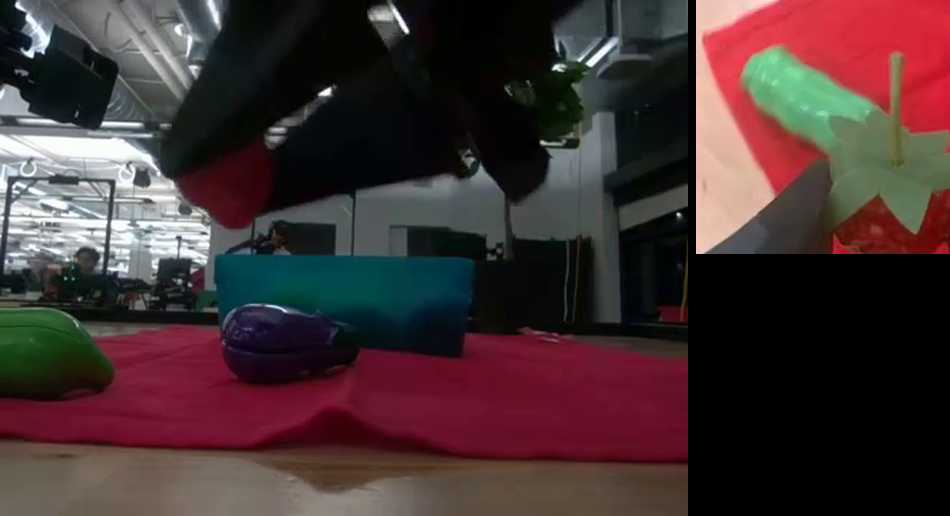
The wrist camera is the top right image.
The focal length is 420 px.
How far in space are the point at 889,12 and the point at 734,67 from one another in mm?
95

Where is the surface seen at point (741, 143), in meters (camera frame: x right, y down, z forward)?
(-0.041, 0.008, 0.217)

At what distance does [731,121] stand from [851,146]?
0.447 feet

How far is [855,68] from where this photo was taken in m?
0.224

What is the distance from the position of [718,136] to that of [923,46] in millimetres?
118

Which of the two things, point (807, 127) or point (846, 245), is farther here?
point (807, 127)

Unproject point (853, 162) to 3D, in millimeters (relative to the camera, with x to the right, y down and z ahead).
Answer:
(7, 8, 96)

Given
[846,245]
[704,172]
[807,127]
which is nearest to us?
[846,245]

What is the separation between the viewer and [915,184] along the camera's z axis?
8.9 cm

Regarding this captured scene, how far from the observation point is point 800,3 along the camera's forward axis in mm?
261

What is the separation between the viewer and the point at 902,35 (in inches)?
9.02

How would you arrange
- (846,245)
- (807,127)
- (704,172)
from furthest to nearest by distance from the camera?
(704,172) > (807,127) > (846,245)

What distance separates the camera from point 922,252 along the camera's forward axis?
94 millimetres

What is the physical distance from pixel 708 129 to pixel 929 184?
6.32 inches

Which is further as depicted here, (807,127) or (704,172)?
(704,172)

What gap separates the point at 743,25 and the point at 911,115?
12.3cm

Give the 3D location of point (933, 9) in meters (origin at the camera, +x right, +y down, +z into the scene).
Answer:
(0.064, -0.067, 0.234)

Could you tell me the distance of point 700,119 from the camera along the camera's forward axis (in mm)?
232

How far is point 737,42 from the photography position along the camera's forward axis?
0.832 ft

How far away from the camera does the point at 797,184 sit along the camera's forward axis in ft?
0.284

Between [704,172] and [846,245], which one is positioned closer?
[846,245]

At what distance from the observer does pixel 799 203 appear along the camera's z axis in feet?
0.253
